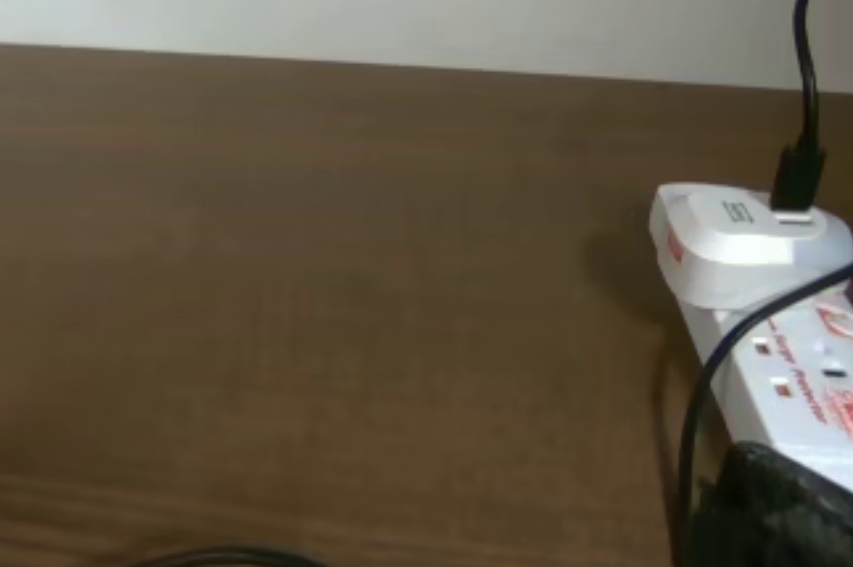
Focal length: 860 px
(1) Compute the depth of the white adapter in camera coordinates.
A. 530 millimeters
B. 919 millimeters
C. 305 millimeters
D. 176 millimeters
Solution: C
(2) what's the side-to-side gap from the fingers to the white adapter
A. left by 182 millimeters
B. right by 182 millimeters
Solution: B
